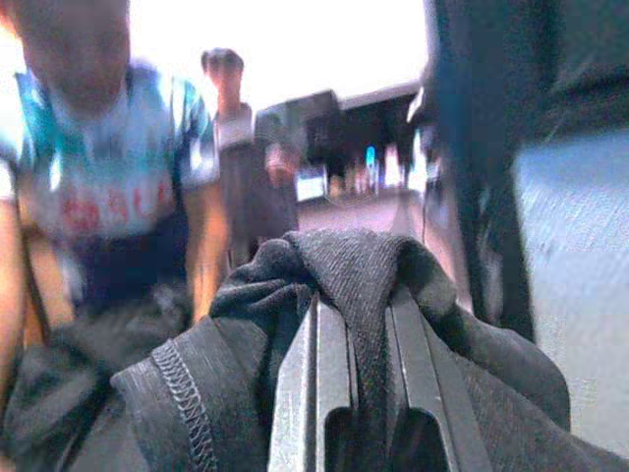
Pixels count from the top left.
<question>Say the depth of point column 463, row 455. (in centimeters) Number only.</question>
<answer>6.0</answer>
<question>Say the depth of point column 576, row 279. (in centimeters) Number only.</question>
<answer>26.6</answer>
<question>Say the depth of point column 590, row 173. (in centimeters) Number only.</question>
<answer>25.2</answer>
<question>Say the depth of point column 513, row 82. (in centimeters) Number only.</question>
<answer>24.9</answer>
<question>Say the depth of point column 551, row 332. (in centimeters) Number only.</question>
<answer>27.2</answer>
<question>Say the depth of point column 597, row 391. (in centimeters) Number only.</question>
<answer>27.8</answer>
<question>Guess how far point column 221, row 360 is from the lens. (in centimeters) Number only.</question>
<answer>9.3</answer>
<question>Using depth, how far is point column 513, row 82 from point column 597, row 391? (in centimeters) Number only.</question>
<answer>22.2</answer>
